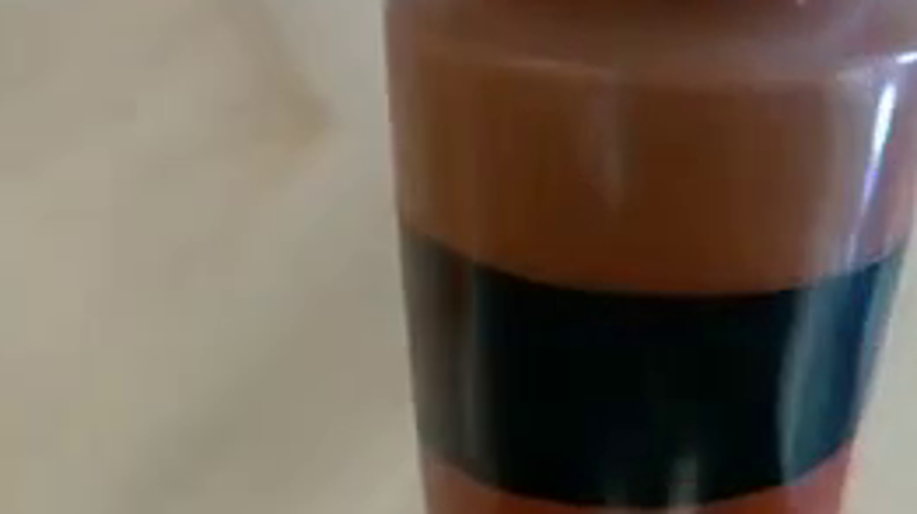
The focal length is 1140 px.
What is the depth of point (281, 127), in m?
0.173
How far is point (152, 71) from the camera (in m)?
0.167
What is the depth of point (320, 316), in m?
0.178
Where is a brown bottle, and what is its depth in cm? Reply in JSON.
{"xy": [663, 68], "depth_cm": 6.0}
